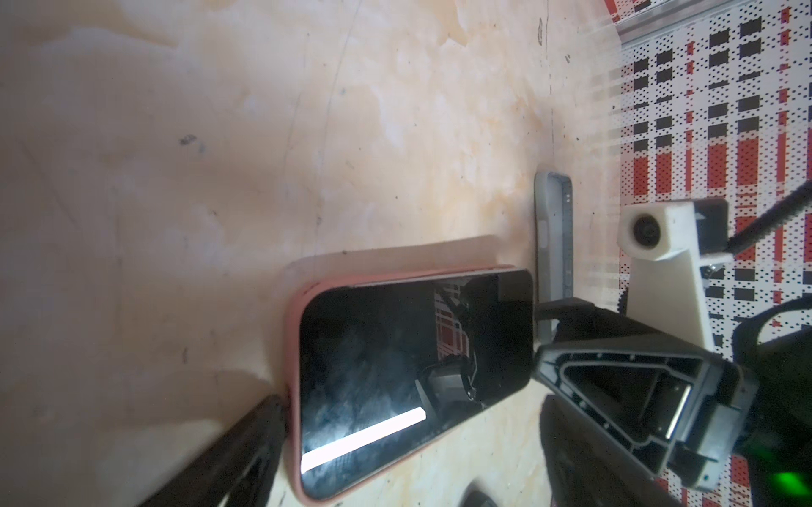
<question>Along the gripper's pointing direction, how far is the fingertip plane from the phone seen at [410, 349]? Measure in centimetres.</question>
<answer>3.1 cm</answer>
